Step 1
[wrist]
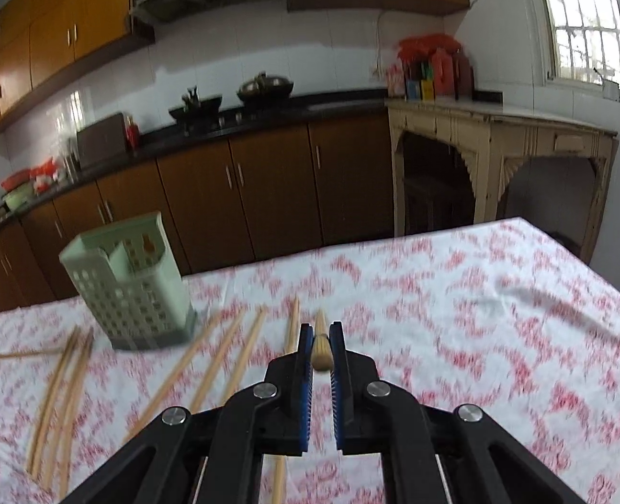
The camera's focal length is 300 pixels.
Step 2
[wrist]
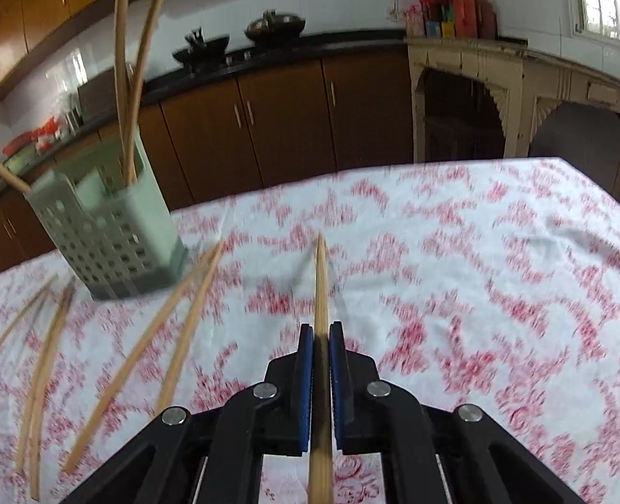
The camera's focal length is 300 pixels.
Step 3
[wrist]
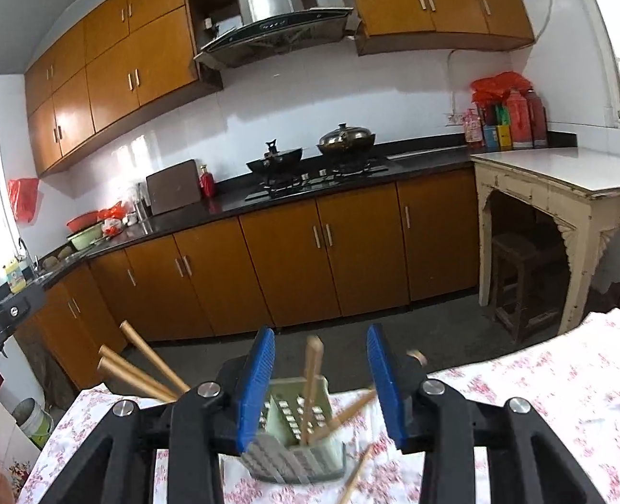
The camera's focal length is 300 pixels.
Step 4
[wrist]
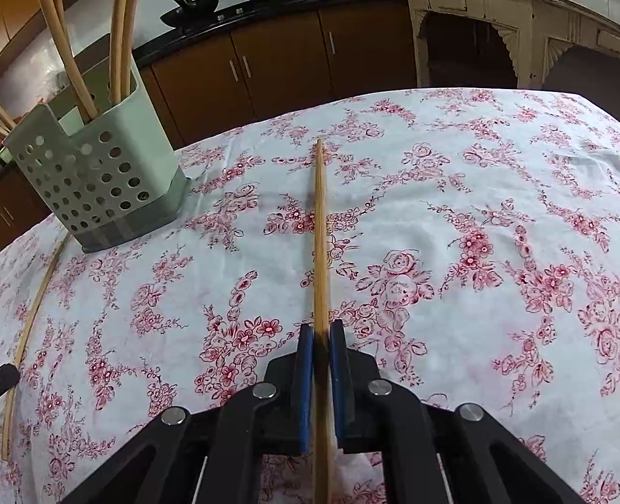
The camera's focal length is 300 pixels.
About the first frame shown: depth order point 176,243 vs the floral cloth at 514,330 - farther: point 176,243
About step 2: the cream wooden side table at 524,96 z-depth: 0.5 m
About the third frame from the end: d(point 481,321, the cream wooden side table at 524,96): 0.6 m
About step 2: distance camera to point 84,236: 0.2 m
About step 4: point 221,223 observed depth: 0.2 m
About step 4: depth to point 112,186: 0.2 m
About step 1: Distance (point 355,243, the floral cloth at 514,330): 1.4 m
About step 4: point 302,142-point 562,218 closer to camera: point 562,218
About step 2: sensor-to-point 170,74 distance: 1.4 m
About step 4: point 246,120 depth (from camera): 1.3 m
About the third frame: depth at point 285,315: 1.6 m
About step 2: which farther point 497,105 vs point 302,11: point 302,11
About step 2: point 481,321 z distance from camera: 0.2 m
